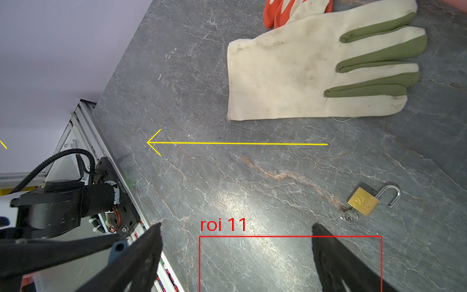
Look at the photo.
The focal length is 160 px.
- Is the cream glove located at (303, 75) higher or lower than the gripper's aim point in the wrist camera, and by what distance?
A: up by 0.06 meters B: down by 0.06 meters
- A
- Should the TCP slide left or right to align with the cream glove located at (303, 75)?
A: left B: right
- B
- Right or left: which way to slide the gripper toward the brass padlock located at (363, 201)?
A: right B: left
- A
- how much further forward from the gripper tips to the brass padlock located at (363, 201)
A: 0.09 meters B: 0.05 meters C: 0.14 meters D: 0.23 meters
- A
